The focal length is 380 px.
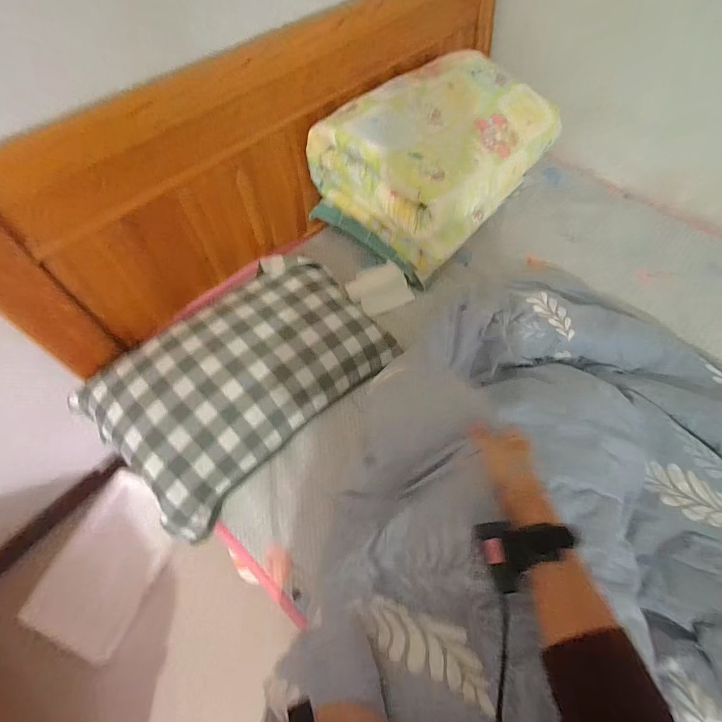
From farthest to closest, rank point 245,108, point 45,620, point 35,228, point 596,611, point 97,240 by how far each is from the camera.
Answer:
point 45,620 > point 245,108 > point 97,240 > point 35,228 > point 596,611

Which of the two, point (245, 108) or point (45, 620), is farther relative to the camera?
point (45, 620)

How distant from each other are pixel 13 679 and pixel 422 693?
4.888ft

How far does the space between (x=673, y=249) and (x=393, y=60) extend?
3.664 feet

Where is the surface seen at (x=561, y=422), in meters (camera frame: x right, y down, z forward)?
(0.417, 0.127, 0.796)

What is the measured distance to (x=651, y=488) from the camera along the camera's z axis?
847 mm

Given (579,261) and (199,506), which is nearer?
(199,506)

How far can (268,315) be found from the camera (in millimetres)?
944

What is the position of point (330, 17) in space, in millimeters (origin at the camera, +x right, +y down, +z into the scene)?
(-80, -898, 998)

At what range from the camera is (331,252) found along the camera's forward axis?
122.9 centimetres

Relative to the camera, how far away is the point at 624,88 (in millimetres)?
1522

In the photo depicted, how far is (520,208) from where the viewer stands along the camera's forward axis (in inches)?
55.08

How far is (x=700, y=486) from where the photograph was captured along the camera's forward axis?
0.827 m

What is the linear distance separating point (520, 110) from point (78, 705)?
228.0cm

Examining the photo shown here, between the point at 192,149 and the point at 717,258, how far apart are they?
1.555 meters

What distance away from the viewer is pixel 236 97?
2.938 feet

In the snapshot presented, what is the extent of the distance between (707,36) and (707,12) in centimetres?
8.7

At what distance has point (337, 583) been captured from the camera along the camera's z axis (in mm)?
621

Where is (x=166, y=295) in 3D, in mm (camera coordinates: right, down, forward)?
(-509, -171, 1001)

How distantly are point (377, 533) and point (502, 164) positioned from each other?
1.067 metres

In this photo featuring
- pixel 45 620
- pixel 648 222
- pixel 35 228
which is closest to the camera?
pixel 35 228

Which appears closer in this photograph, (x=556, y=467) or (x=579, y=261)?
(x=556, y=467)

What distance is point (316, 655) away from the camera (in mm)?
461
